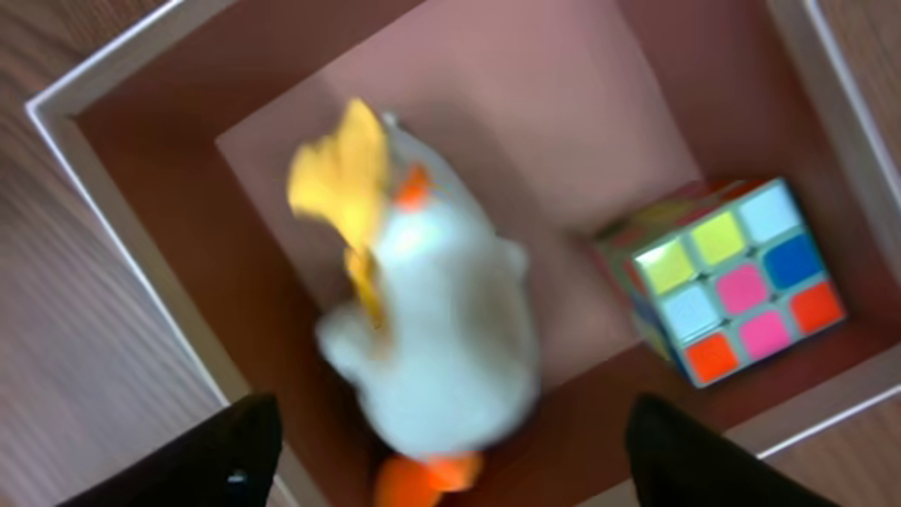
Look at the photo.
On a centred gripper, which side is a bumper pad against the colour cube at (711, 259) least needed, right or left?
Left.
Consider two statements: the plush duck is to the right of the colour cube at (711, 259), and the plush duck is to the left of the colour cube at (711, 259). Which statement holds, the second claim or the first claim?
The second claim.
